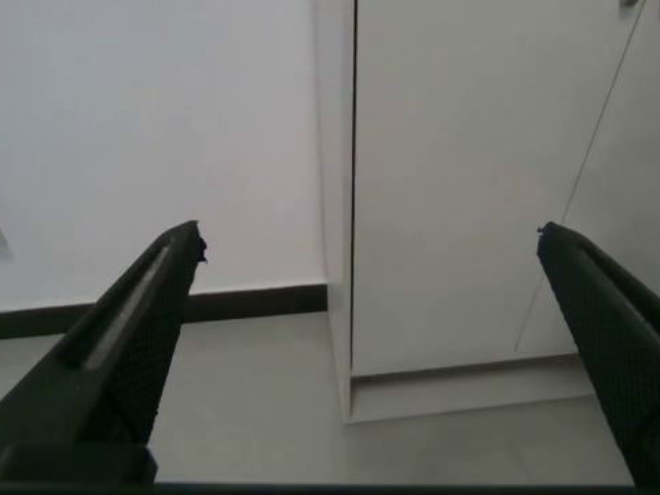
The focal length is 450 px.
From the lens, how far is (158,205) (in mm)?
589

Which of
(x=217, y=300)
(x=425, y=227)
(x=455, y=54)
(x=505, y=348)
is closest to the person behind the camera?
(x=455, y=54)

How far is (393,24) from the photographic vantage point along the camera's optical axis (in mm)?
294

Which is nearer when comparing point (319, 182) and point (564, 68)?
point (564, 68)

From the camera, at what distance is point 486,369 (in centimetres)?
63.0

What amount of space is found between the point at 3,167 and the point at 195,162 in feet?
0.735

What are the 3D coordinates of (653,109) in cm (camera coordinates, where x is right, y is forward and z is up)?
(26.4, 36.0, 11.3)

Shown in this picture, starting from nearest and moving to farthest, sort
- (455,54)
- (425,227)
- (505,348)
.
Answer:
(455,54)
(425,227)
(505,348)

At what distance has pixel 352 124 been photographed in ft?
1.084

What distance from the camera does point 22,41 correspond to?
469mm

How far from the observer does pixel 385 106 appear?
326mm

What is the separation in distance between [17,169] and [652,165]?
0.679m

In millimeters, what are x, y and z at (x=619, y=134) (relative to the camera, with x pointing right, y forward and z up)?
(242, 370, 95)

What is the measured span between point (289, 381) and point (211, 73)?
409 millimetres

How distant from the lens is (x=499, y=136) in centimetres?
35.7

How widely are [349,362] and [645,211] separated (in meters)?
0.334

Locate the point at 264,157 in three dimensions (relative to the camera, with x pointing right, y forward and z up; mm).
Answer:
(-83, 571, 114)

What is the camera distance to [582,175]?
390mm

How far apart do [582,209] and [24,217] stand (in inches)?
25.48

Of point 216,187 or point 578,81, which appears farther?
point 216,187

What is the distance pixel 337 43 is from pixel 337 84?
28 mm

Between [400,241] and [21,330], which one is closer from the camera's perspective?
[400,241]

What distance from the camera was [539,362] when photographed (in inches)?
25.20
